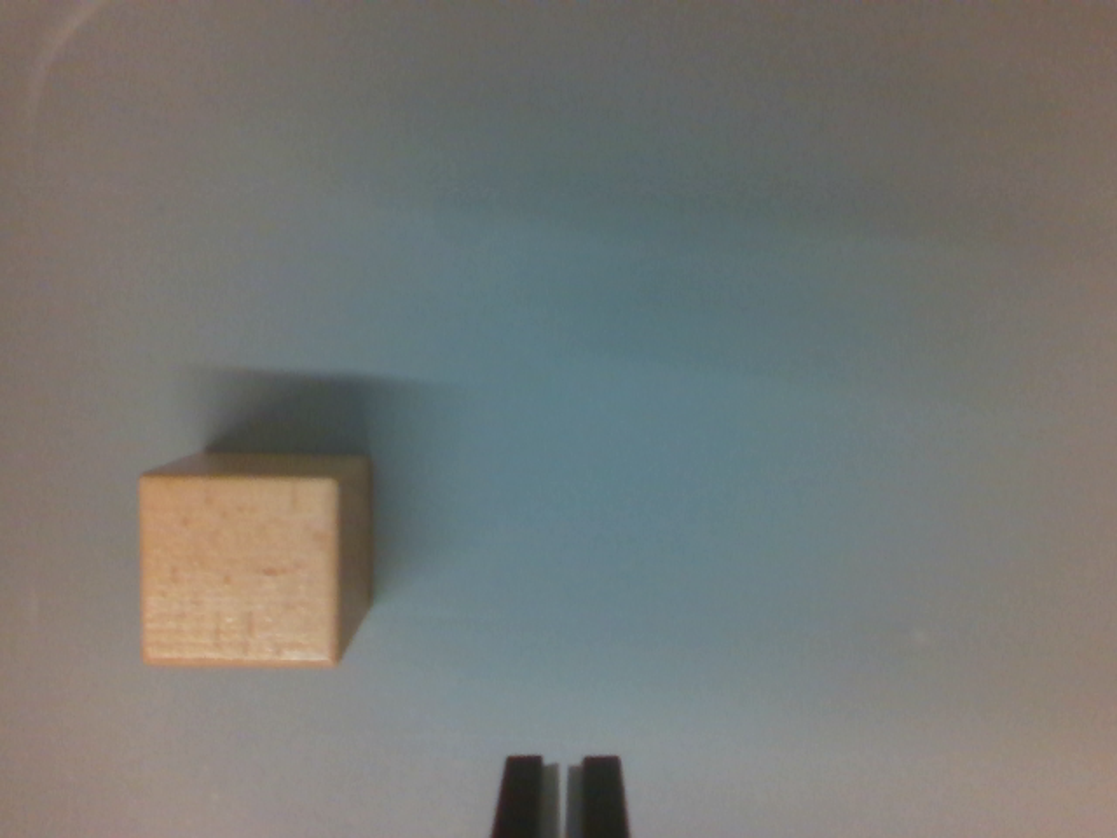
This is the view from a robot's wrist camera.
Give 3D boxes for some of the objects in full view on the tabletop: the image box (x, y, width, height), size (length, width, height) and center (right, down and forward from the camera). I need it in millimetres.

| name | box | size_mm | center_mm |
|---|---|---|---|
| wooden cube | [138, 454, 234, 213] | [47, 46, 42] | [-72, 32, 265] |

